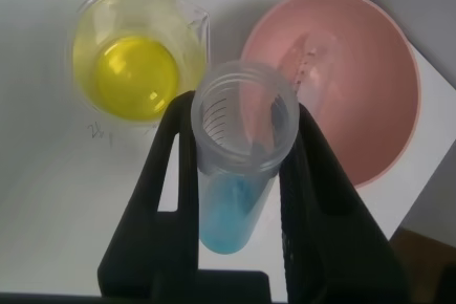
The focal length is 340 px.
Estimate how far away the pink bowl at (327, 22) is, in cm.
26.0
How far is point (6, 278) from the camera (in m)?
0.262
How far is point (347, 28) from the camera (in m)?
0.275
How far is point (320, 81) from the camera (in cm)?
30.4
